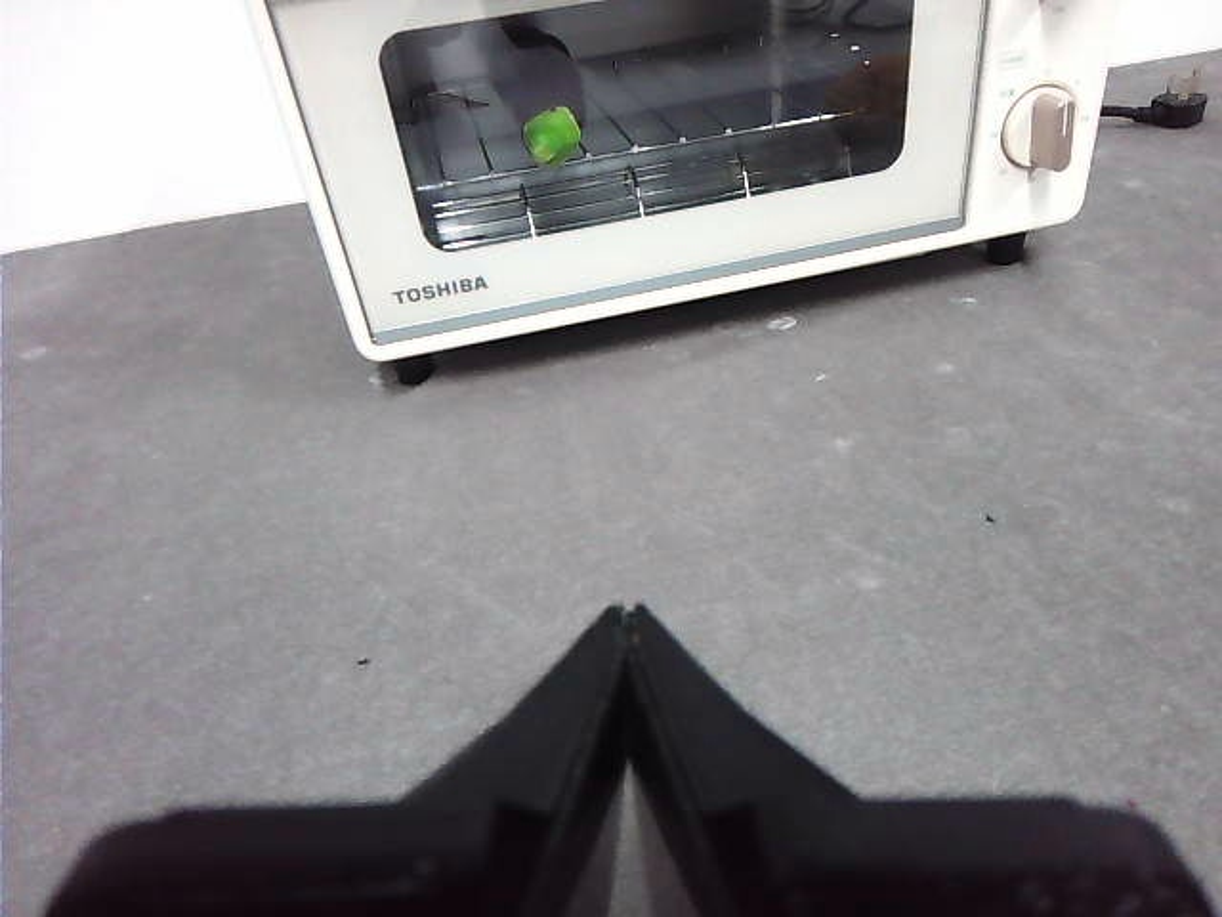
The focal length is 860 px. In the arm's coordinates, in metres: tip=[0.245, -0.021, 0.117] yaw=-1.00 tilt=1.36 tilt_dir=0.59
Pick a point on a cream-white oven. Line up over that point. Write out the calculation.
Cream-white oven: pixel (524, 167)
Going straight down, the gripper lands: below the image
Offset right in the image ≈ -0.045 m
Offset up in the image ≈ 0.295 m
Image right, in the arm's axes = (cos(yaw), sin(yaw)) = (cos(-1.00), sin(-1.00)) = (0.540, -0.841)
Image up, in the arm's axes = (-sin(yaw), cos(yaw)) = (0.841, 0.540)
Move = offset right × image right + offset up × image up = -0.045 × (0.540, -0.841) + 0.295 × (0.841, 0.540) = (0.224, 0.197) m
Target = tip + move = (0.245, -0.021) + (0.224, 0.197) = (0.469, 0.176) m
Distance to move = √(0.224² + 0.197²) = 0.298 m
Lined up before the move (within 0.02 m)? 0.298 ≥ 0.02, so no
